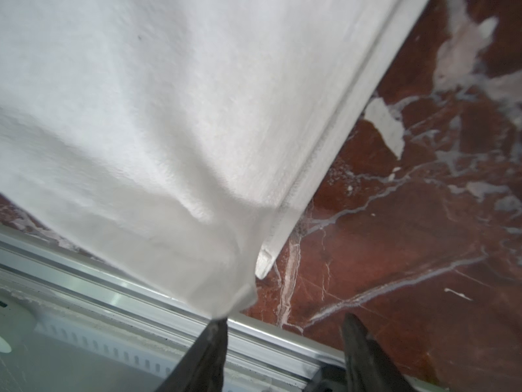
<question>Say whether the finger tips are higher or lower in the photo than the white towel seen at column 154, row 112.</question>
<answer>lower</answer>
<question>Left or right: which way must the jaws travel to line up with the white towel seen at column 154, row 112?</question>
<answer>left</answer>
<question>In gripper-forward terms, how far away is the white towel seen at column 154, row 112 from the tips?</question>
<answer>4.3 centimeters</answer>
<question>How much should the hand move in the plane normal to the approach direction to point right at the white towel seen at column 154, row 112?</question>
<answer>left 5.6 centimeters / up 7.5 centimeters</answer>
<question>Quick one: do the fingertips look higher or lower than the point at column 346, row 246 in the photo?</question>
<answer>lower</answer>
